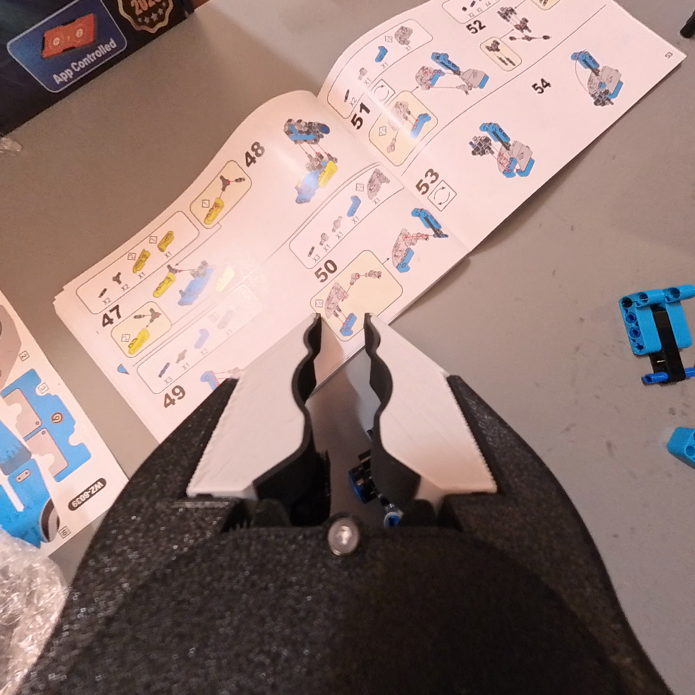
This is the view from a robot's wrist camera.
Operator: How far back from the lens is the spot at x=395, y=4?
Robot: The depth is 18.2 centimeters.
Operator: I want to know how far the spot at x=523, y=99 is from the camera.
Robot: The camera is 16.4 centimeters from the spot at x=523, y=99.
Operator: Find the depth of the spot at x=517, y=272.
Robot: Somewhere near 16.0 centimeters.
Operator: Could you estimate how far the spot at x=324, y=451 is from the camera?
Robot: Somewhere near 14.8 centimeters.
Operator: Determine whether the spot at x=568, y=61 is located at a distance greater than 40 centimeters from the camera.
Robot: No.
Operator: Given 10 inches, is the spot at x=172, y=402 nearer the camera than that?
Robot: Yes.
